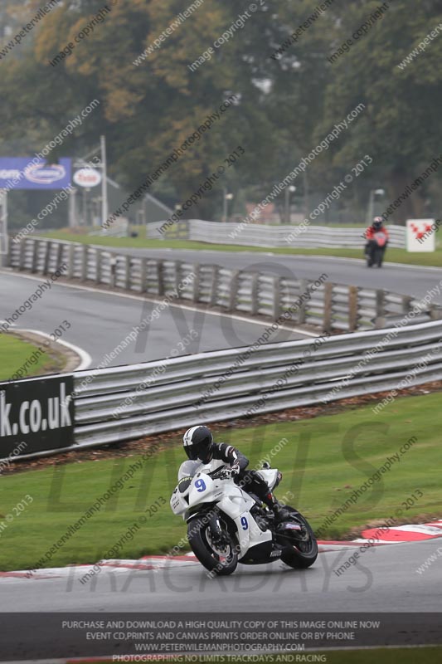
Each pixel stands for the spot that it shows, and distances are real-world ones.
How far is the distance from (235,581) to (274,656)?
85.2 inches

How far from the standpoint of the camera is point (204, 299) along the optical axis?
30.2 meters

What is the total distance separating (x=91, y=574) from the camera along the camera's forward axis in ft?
28.7

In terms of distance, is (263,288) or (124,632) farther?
(263,288)

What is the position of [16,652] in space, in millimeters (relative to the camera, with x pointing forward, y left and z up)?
(6387, 1221, -1911)

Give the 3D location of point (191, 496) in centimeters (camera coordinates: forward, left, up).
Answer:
(848, 23, -130)

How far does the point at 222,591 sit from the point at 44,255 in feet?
104

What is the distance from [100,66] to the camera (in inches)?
2869

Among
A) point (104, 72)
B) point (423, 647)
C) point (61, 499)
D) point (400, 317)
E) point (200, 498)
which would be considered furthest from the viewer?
point (104, 72)

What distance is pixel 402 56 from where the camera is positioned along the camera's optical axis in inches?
2552

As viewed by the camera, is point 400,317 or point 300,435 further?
point 400,317

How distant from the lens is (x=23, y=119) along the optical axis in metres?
77.6

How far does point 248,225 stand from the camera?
5388 cm

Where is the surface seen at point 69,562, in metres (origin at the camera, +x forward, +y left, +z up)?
(9.23, 1.31, -1.98)

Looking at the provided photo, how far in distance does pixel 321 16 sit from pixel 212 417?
63.6m

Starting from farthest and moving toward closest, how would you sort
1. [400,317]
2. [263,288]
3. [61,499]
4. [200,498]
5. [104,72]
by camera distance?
[104,72], [263,288], [400,317], [61,499], [200,498]

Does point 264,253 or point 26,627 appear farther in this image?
point 264,253

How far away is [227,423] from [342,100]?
56.7 m

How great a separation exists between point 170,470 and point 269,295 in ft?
47.0

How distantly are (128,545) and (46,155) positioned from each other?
68512 mm

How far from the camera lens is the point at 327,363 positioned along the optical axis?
17.3 metres

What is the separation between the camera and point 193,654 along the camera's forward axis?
6305mm

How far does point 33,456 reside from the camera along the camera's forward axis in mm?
13930
